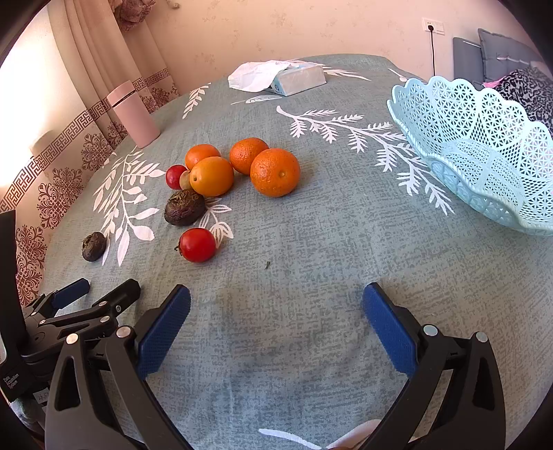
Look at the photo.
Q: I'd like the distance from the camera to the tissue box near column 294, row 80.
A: That's 29.7 centimetres.
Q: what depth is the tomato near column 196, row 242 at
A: 14.4 centimetres.
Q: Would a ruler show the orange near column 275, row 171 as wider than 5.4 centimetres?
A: No
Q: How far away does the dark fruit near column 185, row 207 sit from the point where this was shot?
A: Maybe 17.5 centimetres.
